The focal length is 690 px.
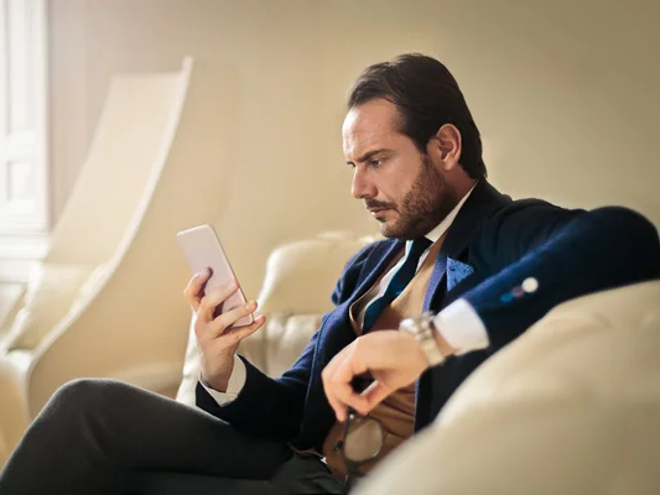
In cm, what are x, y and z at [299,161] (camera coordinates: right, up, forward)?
(-9, 26, 205)

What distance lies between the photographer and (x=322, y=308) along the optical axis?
1.57 metres

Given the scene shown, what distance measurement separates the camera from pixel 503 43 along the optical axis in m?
1.57

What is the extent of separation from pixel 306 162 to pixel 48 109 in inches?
57.8

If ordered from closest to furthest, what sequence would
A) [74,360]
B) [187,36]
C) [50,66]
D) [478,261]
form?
[478,261], [74,360], [187,36], [50,66]

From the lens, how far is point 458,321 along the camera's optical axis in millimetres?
729

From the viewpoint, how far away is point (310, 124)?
6.68 ft

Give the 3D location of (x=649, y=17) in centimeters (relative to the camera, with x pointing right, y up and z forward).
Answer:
(62, 45, 135)

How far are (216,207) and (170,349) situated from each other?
18.1 inches

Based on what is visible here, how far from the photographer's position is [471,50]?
1.63 meters

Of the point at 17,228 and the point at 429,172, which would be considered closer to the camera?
the point at 429,172

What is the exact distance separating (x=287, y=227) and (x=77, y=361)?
2.31 feet

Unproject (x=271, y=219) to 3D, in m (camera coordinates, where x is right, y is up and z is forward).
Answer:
(-0.18, 0.09, 2.12)

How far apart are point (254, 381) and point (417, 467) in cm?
63

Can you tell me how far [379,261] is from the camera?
1171 mm

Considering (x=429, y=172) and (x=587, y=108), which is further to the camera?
(x=587, y=108)

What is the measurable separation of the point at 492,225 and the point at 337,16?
3.93ft

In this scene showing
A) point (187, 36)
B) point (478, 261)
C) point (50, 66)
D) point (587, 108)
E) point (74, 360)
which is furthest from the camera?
point (50, 66)

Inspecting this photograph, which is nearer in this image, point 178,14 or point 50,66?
point 178,14

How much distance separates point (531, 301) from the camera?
717mm

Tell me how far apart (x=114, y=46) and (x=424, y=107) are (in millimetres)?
1984

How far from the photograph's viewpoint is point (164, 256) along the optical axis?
200cm

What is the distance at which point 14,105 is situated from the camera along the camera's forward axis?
3.09m
